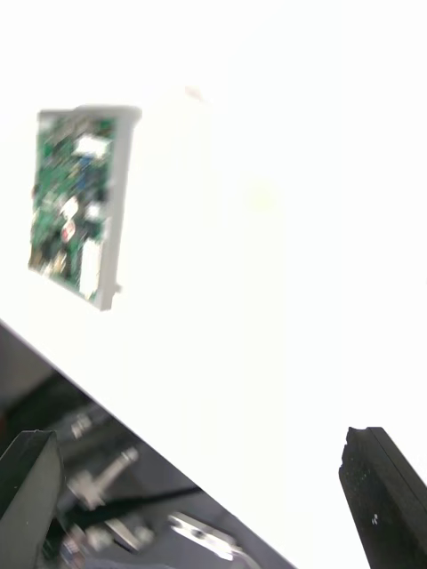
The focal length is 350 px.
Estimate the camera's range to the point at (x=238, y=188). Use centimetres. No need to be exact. The point at (x=238, y=188) sits about 35 centimetres away.
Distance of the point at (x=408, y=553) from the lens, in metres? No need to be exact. The depth is 0.07 metres.
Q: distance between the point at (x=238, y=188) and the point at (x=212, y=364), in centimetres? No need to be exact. 19 centimetres
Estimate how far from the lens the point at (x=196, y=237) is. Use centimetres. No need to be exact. Maybe 39 centimetres.
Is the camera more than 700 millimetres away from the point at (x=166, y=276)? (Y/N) N.
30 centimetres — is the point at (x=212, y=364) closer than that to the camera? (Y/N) N.
